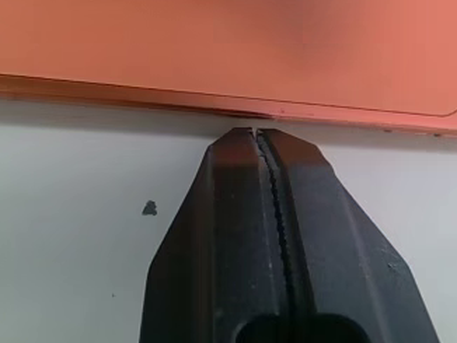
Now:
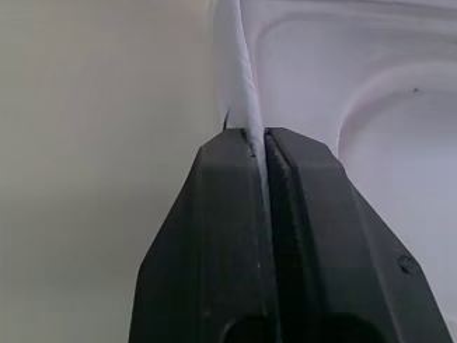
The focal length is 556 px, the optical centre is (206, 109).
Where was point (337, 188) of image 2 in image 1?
on the gripper
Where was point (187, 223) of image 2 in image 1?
on the gripper
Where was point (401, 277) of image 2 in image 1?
on the gripper
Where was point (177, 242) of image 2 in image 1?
on the gripper
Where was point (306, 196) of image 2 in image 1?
on the gripper
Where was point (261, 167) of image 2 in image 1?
on the gripper
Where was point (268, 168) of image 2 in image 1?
on the gripper
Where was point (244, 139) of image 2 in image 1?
on the gripper
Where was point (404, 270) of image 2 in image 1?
on the gripper
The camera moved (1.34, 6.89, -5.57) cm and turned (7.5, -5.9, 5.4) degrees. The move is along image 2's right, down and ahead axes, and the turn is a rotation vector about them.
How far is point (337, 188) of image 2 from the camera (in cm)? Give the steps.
Match in image 1: it moves with the camera, so can't triangulate
Estimated depth ≈ 7.3 cm
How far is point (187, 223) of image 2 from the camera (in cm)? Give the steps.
Match in image 1: it moves with the camera, so can't triangulate
Estimated depth ≈ 6.8 cm
